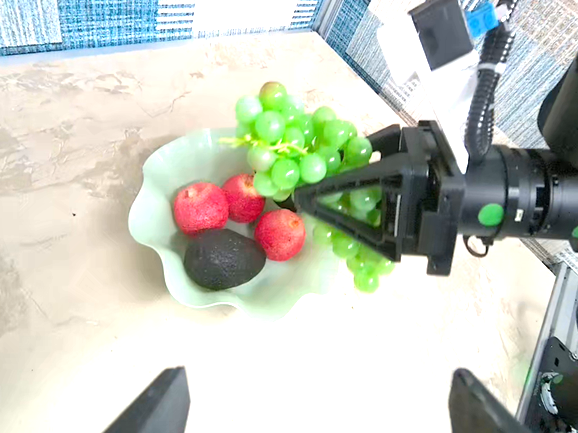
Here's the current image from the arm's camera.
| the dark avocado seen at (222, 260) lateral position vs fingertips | 3 inches left |
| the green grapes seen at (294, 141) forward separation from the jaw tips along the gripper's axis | 6 inches |
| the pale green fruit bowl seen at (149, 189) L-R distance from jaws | 6 inches left |
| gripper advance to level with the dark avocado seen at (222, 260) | 8 inches |
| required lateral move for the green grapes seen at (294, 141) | left |
